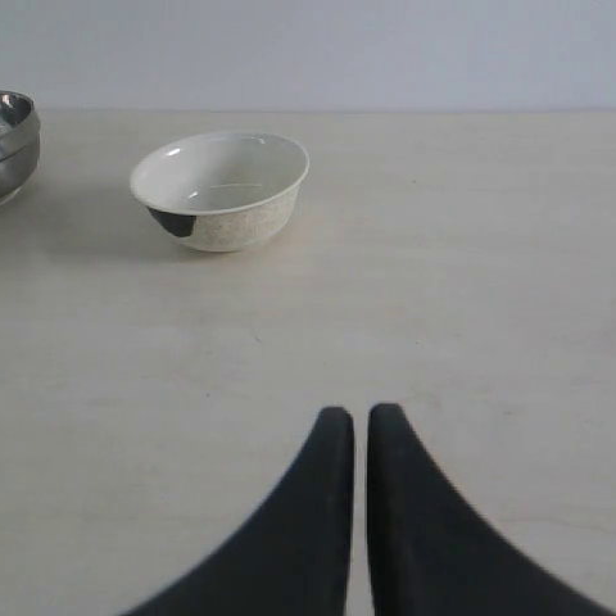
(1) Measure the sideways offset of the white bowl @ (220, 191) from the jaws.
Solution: 11cm left
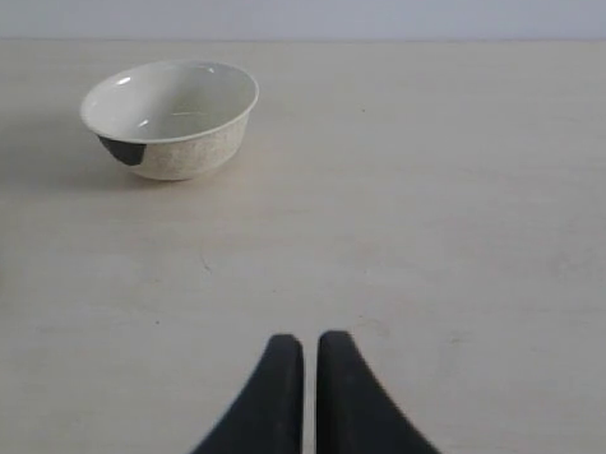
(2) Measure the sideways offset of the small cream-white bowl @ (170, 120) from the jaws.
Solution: 11cm left
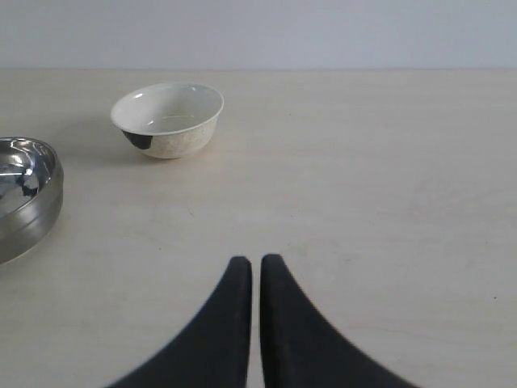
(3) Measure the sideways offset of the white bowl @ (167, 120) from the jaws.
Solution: 11cm left
